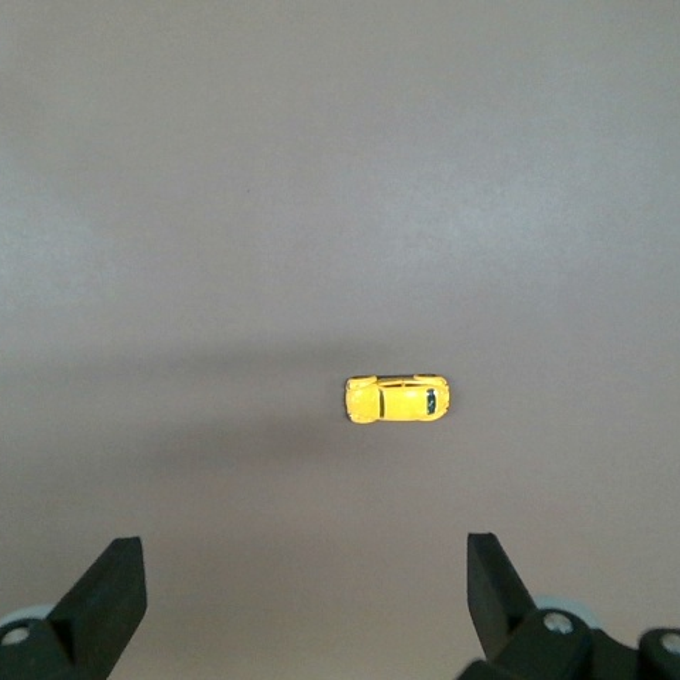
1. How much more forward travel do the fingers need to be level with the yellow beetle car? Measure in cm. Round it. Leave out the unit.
40
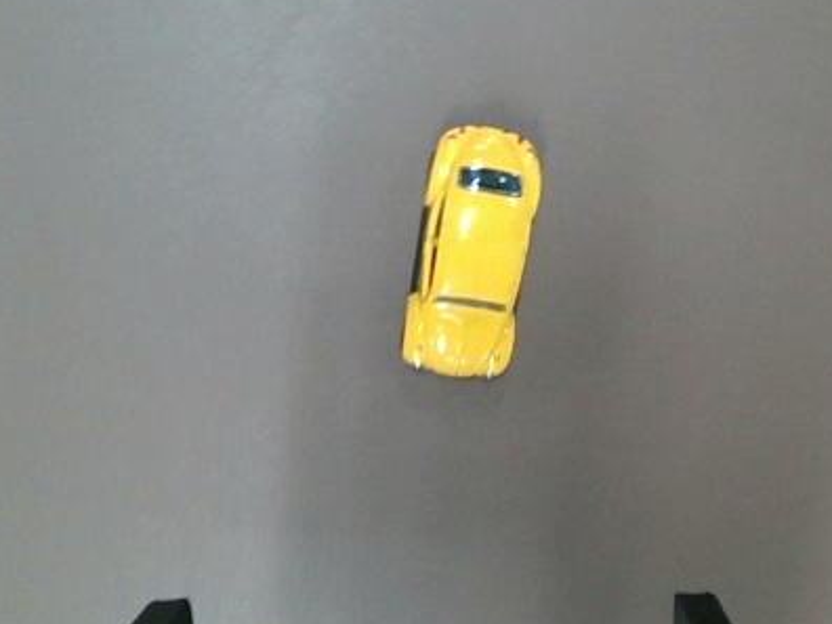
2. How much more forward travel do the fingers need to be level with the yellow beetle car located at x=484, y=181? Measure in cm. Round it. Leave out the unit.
18
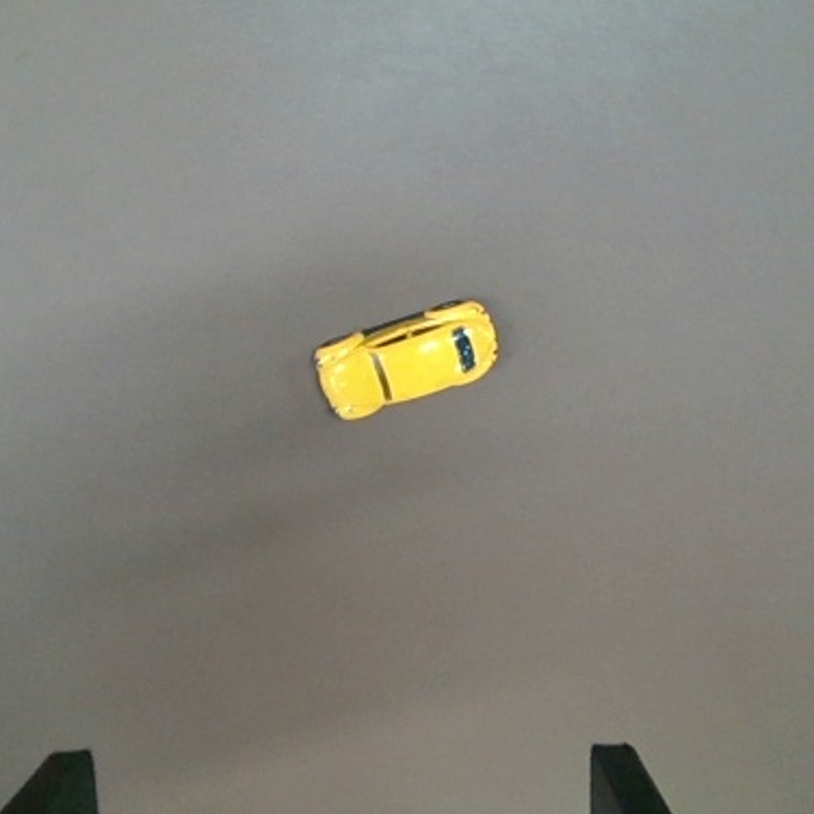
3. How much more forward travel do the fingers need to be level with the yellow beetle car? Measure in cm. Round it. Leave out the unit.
33
